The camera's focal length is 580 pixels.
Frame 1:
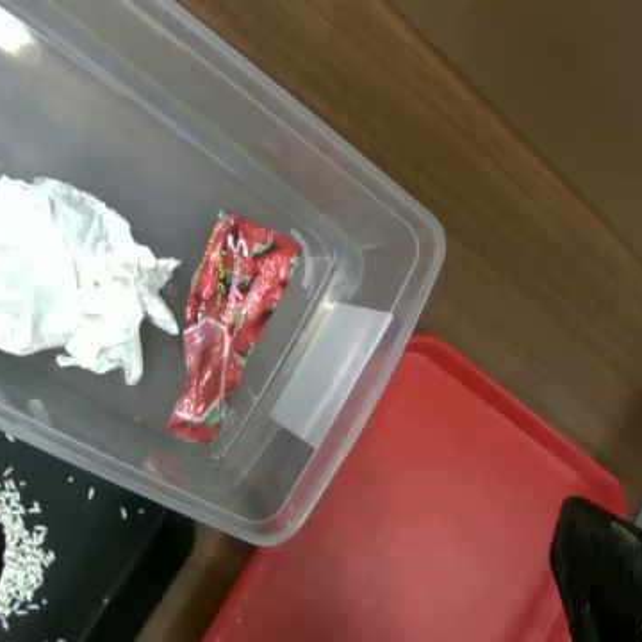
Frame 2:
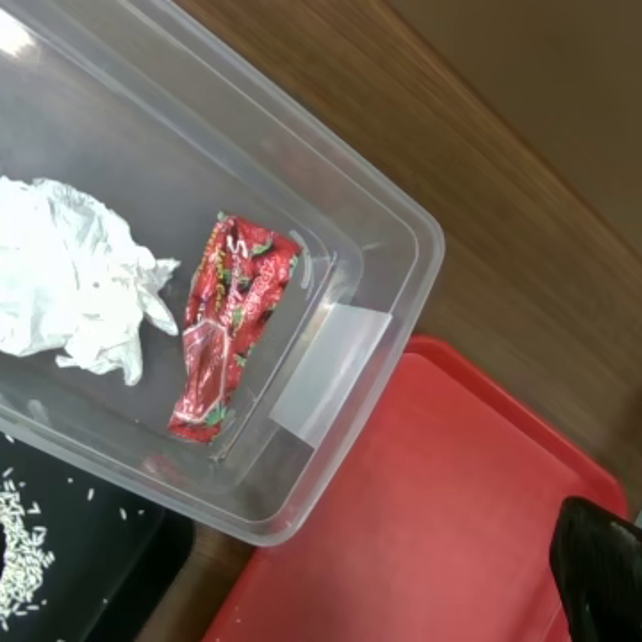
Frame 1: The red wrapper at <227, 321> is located 0.254 m from the end effector's fingertips.
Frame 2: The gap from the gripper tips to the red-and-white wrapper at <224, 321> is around 0.254 m.
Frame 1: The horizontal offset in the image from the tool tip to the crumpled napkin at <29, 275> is 0.123 m left.
